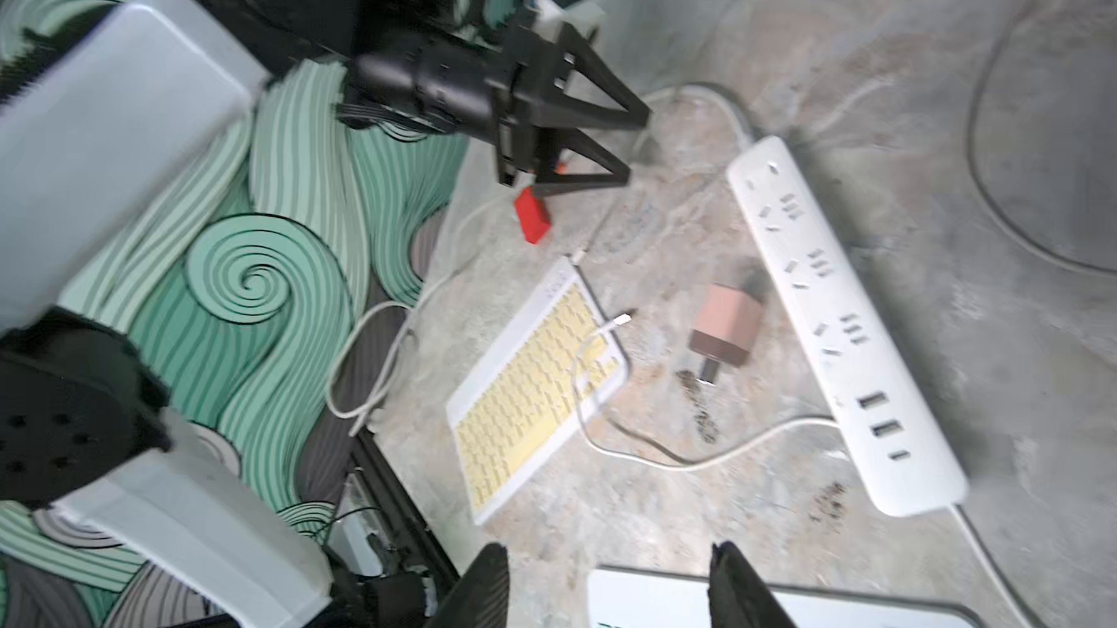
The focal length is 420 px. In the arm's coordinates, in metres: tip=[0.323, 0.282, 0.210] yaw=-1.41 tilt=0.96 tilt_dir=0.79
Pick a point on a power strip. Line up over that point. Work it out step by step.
Power strip: at (900, 453)
Where the gripper would land: (830, 493)
Offset right in the picture ~ 0.040 m
Offset up in the picture ~ 0.022 m
Picture right, in the arm's axes = (cos(yaw), sin(yaw)) = (cos(-1.41), sin(-1.41)) = (0.160, -0.987)
Picture up, in the arm's axes = (-sin(yaw), cos(yaw)) = (0.987, 0.160)
Move = offset right * picture right + offset up * picture up = 0.040 * (0.160, -0.987) + 0.022 * (0.987, 0.160) = (0.028, -0.036) m
New position = tip + move = (0.323, 0.282) + (0.028, -0.036) = (0.351, 0.246) m
Distance to move = sqrt(0.028**2 + (-0.036)**2) = 0.046 m
Lined up already (within 0.02 m)? 0.046 >= 0.02, so no
